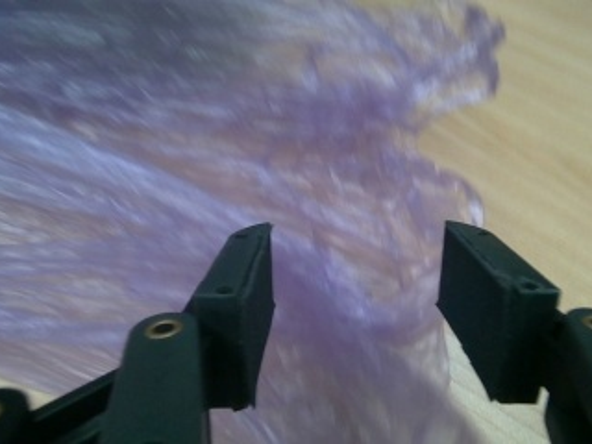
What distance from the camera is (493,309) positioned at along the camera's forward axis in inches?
2.81

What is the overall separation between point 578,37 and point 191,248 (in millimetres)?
322

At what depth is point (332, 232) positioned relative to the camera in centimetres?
16.6

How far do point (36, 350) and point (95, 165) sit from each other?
8.0cm

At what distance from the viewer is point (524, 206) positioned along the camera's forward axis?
7.26 inches

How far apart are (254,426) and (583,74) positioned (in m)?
0.297

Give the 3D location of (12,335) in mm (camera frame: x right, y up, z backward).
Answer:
(-92, -37, -137)

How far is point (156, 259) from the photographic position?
0.156 meters

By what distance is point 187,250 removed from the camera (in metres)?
0.159

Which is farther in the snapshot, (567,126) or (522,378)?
(567,126)

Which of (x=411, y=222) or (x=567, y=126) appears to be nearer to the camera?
(x=411, y=222)

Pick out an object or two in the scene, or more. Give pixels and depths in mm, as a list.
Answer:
- bag (161,139): 191 mm

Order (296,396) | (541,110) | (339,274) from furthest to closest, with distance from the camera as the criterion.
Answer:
(541,110) → (339,274) → (296,396)

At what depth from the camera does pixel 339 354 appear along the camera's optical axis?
14.0 centimetres

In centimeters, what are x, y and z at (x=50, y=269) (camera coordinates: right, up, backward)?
(-8.8, -1.7, -15.1)

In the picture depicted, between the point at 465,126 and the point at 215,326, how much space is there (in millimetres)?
193

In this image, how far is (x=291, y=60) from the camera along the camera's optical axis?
0.783ft

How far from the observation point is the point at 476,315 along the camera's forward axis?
0.078 m
